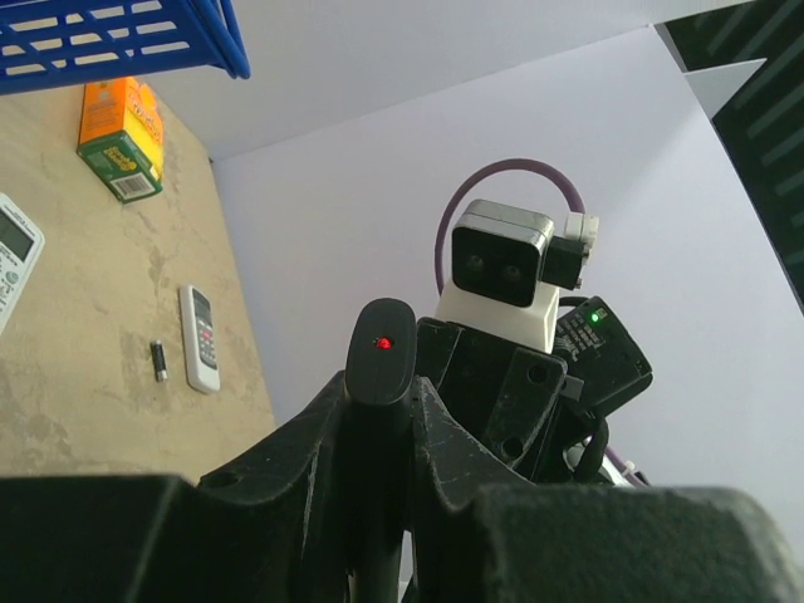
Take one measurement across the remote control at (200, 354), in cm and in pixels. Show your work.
Actual span ≈ 13.4 cm
Endpoints: (193, 287), (205, 392)
Span in the image = √((205 - 193)² + (392 - 287)²) = 106 px
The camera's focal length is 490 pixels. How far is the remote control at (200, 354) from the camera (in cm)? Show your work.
Depth = focal length · actual span / span in the image = 490 · 13.4 / 106 = 61.9 cm
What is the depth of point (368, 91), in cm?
89.3
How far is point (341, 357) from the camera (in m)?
0.864
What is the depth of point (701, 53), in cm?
280.8
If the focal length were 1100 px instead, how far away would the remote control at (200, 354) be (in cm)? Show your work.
Depth = focal length · actual span / span in the image = 1100 · 13.4 / 106 = 139.1 cm
